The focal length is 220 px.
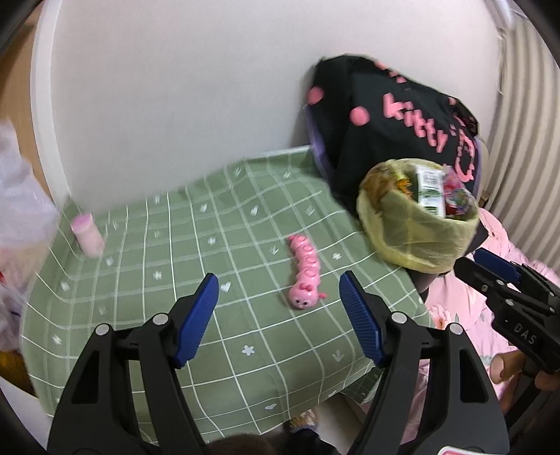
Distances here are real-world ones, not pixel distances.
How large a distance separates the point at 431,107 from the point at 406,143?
227mm

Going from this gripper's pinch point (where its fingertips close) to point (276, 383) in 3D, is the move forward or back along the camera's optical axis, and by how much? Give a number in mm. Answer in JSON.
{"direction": "forward", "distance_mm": 58}

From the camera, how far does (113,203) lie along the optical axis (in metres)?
0.36

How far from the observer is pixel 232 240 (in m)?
0.36

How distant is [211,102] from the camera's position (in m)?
0.34

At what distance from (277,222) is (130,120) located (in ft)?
1.12

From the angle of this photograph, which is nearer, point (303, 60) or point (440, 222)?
point (440, 222)

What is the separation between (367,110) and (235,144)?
10.95 inches

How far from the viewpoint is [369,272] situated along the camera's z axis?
322 mm

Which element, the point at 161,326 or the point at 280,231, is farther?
the point at 280,231

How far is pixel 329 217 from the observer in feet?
1.23

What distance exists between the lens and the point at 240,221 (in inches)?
15.63

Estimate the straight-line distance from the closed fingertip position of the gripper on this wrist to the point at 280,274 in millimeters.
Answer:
186

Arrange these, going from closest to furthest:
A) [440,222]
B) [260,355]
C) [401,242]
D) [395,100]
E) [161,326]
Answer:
1. [161,326]
2. [260,355]
3. [440,222]
4. [401,242]
5. [395,100]

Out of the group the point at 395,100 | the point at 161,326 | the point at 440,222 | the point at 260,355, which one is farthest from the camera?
the point at 395,100

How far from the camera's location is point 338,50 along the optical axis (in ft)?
1.15

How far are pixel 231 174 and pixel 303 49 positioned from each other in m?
0.31

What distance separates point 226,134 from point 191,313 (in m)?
0.39

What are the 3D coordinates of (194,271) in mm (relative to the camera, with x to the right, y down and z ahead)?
(-126, 70, 299)

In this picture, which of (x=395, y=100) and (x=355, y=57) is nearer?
(x=355, y=57)

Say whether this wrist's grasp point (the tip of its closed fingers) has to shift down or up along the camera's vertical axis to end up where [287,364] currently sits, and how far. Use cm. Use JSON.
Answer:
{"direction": "down", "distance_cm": 12.4}

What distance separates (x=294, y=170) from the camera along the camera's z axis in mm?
455

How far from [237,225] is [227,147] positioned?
16.5 centimetres

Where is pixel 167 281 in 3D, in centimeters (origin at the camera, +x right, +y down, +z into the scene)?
(-16.3, 8.4, 27.7)

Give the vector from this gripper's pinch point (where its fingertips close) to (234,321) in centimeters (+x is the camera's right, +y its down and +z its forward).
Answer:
(-5.5, 8.7, 11.5)

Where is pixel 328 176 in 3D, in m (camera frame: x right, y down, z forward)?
(0.104, -0.099, 0.428)

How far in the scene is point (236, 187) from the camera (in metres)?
0.42
